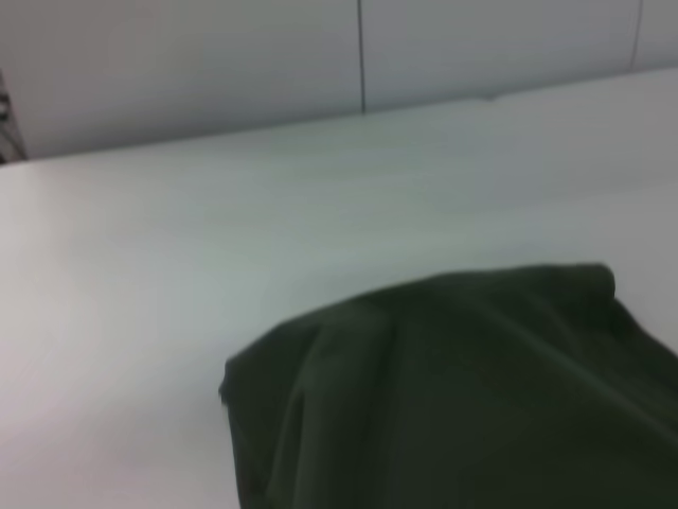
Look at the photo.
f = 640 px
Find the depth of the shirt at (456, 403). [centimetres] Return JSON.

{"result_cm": 32.3}

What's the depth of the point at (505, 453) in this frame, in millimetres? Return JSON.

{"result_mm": 295}

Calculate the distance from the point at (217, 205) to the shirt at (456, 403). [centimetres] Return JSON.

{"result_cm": 32.5}

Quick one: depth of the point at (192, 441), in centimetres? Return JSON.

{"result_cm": 32.1}

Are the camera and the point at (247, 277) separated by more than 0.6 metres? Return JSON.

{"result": false}

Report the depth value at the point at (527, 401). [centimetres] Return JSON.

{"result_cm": 32.1}

